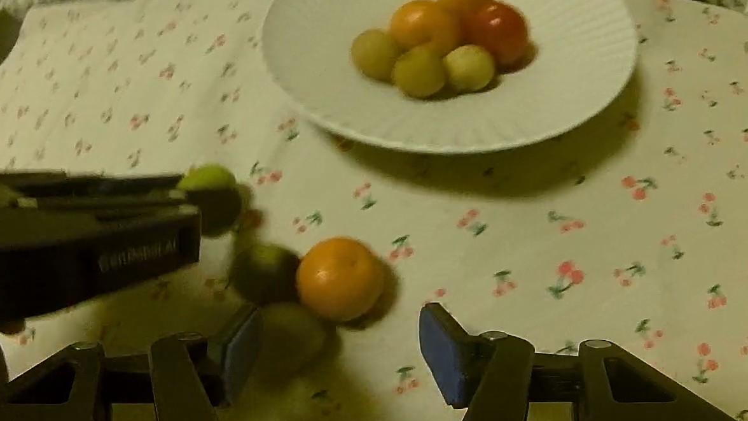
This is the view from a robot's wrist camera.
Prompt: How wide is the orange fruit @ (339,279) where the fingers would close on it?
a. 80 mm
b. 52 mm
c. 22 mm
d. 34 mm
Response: d. 34 mm

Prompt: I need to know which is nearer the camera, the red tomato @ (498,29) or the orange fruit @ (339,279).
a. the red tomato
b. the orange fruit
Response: b. the orange fruit

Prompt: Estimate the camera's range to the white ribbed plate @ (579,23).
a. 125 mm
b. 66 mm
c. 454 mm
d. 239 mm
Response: d. 239 mm

